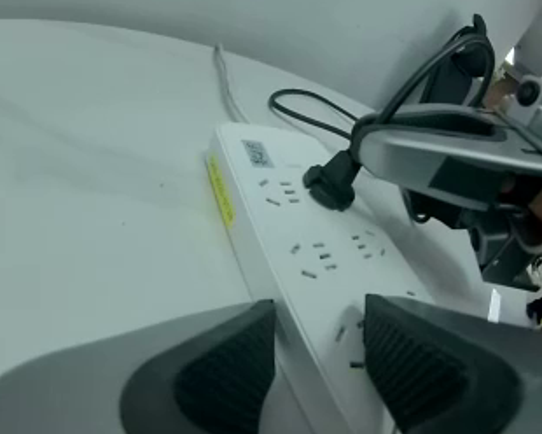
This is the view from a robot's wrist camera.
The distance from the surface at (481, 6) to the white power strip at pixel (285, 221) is 126.2 centimeters.
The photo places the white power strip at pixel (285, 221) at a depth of 13.9 centimeters.
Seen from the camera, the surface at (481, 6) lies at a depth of 62.8 centimeters.
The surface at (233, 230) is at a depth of 14.9 centimeters.
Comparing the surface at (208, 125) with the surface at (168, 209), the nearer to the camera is the surface at (168, 209).
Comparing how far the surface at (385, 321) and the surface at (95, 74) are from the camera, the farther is the surface at (95, 74).
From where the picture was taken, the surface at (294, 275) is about 12.2 centimeters away.
